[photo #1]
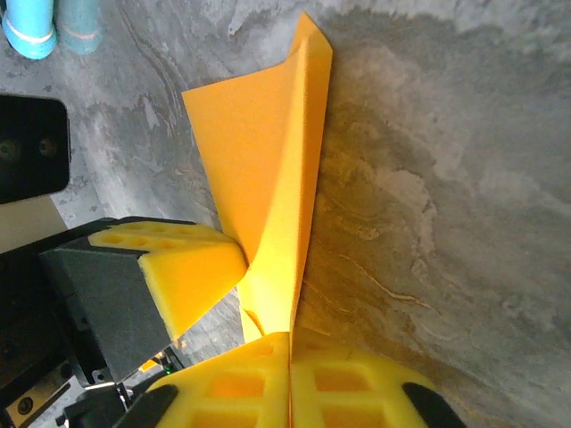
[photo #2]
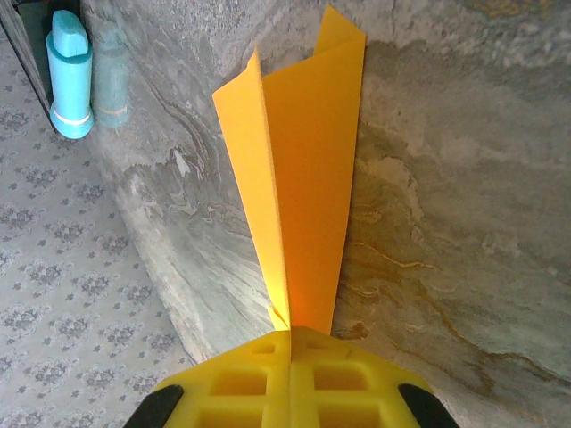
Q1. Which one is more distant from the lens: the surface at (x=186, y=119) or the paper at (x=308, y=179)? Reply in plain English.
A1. The surface at (x=186, y=119) sits farther back.

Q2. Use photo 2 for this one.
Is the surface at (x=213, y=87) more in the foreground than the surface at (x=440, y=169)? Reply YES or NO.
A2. NO.

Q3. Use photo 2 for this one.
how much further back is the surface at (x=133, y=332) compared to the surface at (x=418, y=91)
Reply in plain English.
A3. Close to 638 mm.

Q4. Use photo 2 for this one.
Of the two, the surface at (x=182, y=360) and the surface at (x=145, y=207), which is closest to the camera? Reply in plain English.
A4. The surface at (x=145, y=207) is nearer.

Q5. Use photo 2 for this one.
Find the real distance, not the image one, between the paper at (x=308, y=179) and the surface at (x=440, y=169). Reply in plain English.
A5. Around 37 mm, point to point.

